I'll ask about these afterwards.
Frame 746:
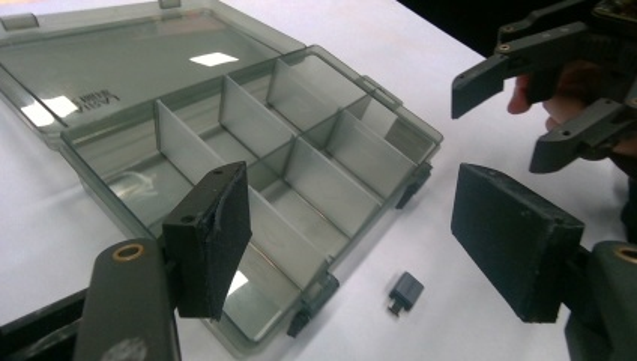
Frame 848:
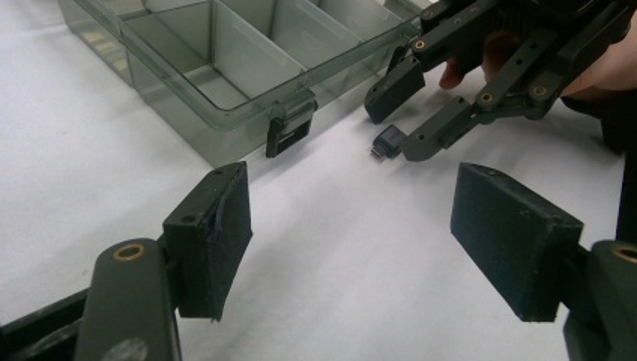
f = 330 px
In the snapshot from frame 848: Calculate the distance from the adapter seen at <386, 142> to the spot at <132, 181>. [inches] about 5.2 inches
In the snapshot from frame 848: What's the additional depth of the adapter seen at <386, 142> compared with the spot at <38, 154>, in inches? about 2.1 inches
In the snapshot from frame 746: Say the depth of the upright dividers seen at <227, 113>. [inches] about 8.8 inches
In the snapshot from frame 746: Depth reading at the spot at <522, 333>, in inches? about 8.1 inches
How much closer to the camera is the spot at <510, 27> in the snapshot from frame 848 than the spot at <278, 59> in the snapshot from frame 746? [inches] 2.2 inches
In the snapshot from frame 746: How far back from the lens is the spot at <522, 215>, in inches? about 2.5 inches
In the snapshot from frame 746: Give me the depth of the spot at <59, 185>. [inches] about 6.9 inches
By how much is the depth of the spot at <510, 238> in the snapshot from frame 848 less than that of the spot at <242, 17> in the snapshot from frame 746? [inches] 10.8 inches
